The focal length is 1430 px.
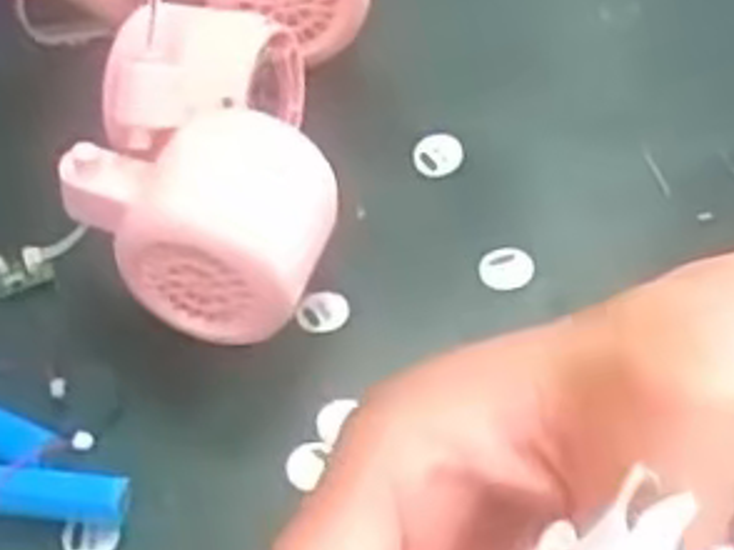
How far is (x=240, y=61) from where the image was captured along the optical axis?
18.23 inches

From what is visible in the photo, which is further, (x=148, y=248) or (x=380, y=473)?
(x=148, y=248)

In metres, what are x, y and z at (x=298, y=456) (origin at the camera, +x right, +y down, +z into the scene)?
(-0.020, 0.053, 0.414)

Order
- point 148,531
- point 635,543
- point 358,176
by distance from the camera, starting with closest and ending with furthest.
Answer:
point 635,543
point 148,531
point 358,176

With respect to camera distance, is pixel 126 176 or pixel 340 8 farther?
pixel 340 8

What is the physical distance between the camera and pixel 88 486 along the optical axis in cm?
40.1

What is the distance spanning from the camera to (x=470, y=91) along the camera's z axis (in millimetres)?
519

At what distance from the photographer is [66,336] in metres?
0.448

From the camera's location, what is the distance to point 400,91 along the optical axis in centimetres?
51.0

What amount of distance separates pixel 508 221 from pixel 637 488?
25.2cm

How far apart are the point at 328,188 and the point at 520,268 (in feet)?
0.219

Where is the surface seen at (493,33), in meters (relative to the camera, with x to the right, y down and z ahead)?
(0.046, -0.089, 0.539)

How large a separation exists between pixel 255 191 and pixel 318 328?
47 millimetres

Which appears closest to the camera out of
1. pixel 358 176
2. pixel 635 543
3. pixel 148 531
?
pixel 635 543

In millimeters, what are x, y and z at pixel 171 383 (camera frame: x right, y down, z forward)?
(-60, 33, 435)

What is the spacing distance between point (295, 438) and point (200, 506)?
3.5 cm

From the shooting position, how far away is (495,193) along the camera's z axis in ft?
1.569

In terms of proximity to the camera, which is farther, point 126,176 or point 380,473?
point 126,176

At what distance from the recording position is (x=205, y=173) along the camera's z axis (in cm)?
43.8

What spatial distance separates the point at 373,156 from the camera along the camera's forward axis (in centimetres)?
48.8

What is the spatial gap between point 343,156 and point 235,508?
0.136m

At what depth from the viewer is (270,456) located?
1.378 feet

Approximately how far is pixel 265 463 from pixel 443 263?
9.0 centimetres
